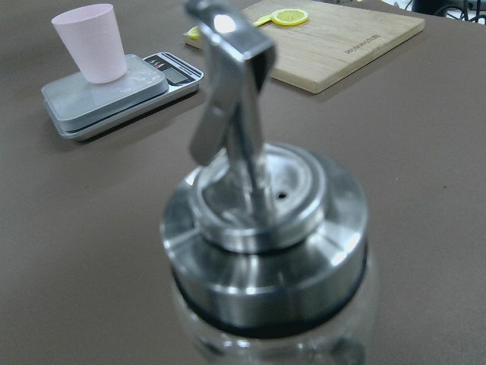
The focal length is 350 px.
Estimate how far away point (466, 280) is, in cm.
23.6
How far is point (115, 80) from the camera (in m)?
0.473
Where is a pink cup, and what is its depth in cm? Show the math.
Position in the image: (88, 32)
Endpoints: (69, 51), (120, 38)
Size in the image = sqrt((120 - 69)**2 + (51 - 38)**2) = 53 px
Physical size ~ 6.4 cm
Depth = focal length * physical size / size in the image = 350 * 6.4 / 53 = 42.3 cm
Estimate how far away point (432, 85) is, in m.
0.418
